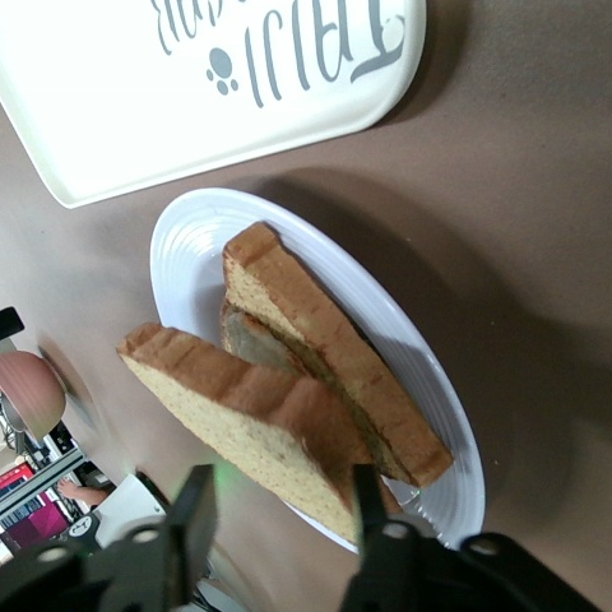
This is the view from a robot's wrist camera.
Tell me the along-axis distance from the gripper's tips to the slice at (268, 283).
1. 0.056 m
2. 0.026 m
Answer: 2
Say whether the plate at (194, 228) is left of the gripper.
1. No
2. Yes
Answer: 2
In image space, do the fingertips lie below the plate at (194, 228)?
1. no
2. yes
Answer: 2
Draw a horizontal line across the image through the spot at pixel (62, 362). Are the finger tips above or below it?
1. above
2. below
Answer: 2
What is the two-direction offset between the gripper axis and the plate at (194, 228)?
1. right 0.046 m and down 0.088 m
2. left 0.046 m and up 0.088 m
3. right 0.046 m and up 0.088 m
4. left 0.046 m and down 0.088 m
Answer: 2
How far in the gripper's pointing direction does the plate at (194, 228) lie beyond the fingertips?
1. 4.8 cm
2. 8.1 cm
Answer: 2
